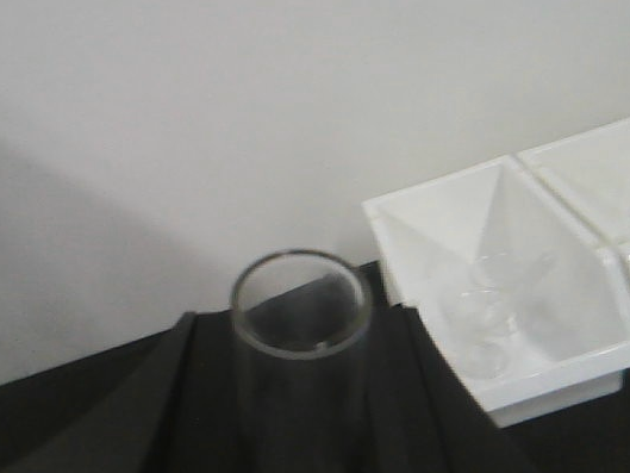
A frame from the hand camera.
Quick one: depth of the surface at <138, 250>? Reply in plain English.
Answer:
Depth: 0.657 m.
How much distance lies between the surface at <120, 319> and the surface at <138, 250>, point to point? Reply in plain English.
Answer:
Around 0.098 m.
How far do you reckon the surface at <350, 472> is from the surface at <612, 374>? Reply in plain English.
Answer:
About 0.441 m.
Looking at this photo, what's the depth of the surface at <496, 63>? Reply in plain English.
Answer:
I'd say 0.601 m.
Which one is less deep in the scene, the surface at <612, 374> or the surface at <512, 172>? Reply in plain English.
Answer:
The surface at <612, 374> sits closer.
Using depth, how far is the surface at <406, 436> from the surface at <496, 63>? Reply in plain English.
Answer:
Straight line: 0.584 m.
